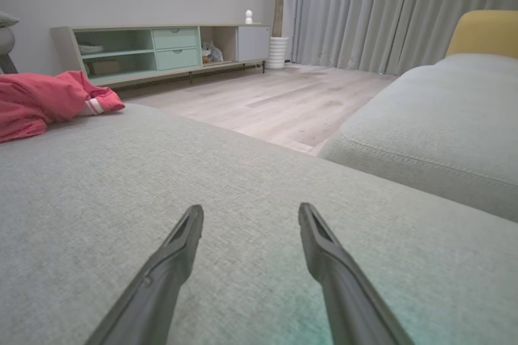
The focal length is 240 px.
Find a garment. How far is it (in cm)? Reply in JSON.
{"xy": [0, 108], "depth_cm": 26.5}
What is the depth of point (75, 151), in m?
0.242
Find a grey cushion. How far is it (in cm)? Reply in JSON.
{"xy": [449, 135], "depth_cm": 35.3}
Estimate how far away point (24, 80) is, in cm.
26.8
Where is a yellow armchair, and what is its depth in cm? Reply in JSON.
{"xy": [483, 30], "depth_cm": 170.6}
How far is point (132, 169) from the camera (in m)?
0.206
